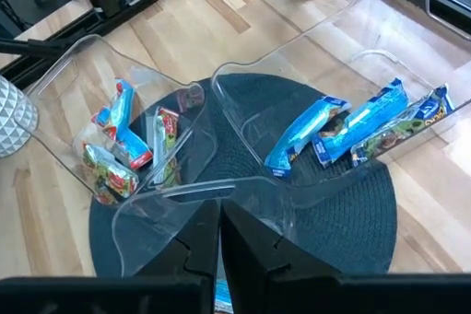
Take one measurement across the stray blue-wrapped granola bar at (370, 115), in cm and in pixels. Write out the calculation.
True size ≈ 12.5 cm
Endpoints: (316, 154), (404, 92)
Apparent size = √((404 - 316)² + (154 - 92)²) = 108 px
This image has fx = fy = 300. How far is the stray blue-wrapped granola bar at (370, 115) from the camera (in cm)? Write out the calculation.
Distance from the camera = focal length · true size / apparent size = 300 · 12.5 / 108 = 34.7 cm
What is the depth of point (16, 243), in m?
0.447
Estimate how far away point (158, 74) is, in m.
0.506
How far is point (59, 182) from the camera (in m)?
0.471
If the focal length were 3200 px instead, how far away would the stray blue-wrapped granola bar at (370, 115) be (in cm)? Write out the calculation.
Distance from the camera = focal length · true size / apparent size = 3200 · 12.5 / 108 = 370.4 cm
